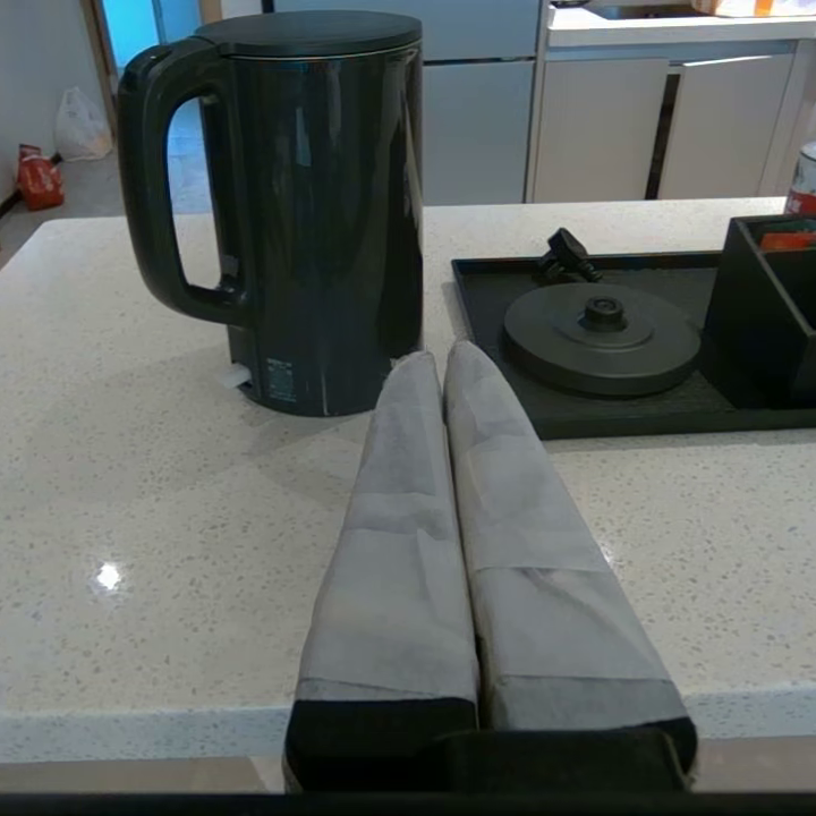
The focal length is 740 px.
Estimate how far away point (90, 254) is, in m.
0.716
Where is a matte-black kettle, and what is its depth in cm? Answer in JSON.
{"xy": [304, 77], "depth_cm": 37.2}
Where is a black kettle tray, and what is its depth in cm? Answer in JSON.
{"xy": [716, 404], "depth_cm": 48.9}
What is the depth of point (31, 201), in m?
3.372
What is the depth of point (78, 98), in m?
3.896
